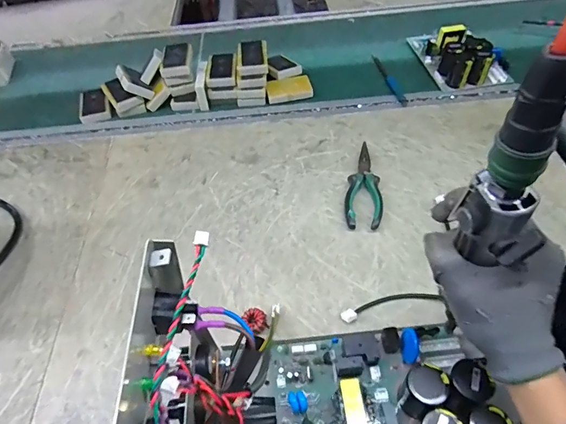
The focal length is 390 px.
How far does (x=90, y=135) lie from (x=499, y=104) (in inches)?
27.62

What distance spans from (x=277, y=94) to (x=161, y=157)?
23.8 cm

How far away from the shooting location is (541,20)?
80.1 centimetres

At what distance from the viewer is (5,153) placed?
67.4cm

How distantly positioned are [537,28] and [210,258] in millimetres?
794

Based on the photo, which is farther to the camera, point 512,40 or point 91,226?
point 512,40

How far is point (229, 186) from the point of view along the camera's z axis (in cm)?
59.4

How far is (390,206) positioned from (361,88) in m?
0.282

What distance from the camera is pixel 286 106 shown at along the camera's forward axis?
70.8cm

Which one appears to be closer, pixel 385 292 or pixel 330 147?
pixel 385 292

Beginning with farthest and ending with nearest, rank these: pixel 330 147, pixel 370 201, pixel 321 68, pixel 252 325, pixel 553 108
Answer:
pixel 321 68, pixel 330 147, pixel 370 201, pixel 252 325, pixel 553 108

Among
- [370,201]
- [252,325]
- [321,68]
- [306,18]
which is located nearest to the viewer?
[252,325]

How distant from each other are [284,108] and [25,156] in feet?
1.473

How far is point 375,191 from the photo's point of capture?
55.3 centimetres

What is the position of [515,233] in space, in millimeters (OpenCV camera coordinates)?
(144, 13, 245)

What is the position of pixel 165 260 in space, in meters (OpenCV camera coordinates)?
(-0.073, 0.030, 0.245)

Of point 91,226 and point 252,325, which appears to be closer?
point 252,325

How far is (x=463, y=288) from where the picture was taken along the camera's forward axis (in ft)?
0.897

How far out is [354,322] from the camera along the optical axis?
45.4cm

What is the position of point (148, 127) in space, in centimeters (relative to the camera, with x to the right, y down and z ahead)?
(-24.1, -15.2, 70.3)

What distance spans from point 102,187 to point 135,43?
1.482 ft

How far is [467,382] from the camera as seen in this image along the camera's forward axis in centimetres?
32.9

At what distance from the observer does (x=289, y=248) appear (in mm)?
525
